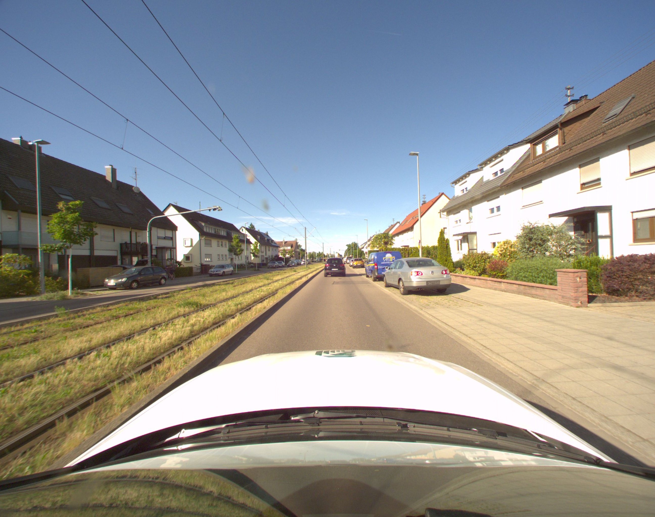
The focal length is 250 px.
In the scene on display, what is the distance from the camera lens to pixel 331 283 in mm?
15176

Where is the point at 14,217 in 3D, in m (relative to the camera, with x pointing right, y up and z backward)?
(-22.70, 2.80, -17.50)

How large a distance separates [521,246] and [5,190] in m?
31.5

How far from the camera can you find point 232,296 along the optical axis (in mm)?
10705

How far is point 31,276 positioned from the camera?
44.6 ft

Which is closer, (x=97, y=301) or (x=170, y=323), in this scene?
(x=170, y=323)

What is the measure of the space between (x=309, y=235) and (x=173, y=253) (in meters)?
20.6

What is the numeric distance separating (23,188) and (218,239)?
96.5ft

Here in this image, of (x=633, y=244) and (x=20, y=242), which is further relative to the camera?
(x=20, y=242)

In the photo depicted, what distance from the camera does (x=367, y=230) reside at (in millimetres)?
46183

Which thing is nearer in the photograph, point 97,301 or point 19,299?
point 97,301

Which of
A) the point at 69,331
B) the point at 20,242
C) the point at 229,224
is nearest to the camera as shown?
the point at 69,331

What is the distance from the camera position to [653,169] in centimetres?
931

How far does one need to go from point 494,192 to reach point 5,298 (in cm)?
3022

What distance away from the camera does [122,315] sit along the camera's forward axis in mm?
7410

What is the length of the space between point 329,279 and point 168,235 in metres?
27.6

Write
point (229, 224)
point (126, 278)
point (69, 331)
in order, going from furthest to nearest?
point (229, 224) > point (126, 278) > point (69, 331)

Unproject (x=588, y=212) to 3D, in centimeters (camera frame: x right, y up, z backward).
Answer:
(1210, 209, -1158)

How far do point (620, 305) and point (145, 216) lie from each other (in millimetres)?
38998

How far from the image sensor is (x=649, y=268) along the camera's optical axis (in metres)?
6.49

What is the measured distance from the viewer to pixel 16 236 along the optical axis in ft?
55.3

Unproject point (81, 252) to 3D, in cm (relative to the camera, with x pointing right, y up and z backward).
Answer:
(-2254, 39, -2201)

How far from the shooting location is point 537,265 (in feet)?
29.2
